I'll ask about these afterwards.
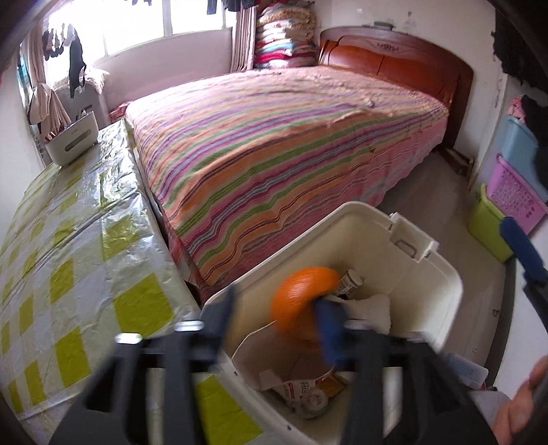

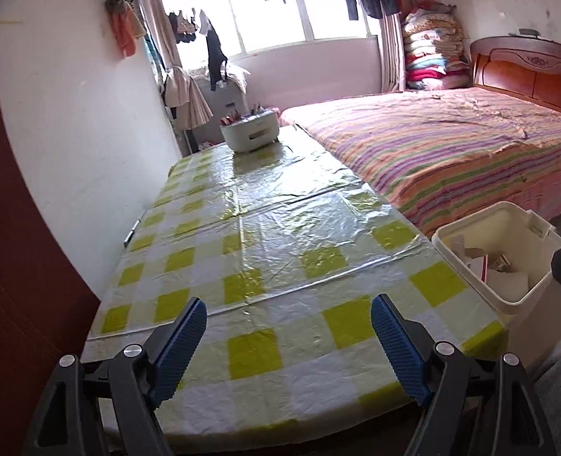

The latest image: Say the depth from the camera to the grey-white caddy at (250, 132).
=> About 84.1 centimeters.
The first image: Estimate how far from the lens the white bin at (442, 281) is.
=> About 16.7 centimeters.
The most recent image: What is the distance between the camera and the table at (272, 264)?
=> About 35.8 centimeters.
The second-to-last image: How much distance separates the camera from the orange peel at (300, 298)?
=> About 10.5 centimeters.
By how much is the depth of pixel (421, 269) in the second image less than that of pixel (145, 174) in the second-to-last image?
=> 12.0 centimeters.
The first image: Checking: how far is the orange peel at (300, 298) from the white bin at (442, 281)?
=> About 17.8 centimeters.
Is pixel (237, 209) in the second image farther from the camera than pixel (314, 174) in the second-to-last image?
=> Yes.
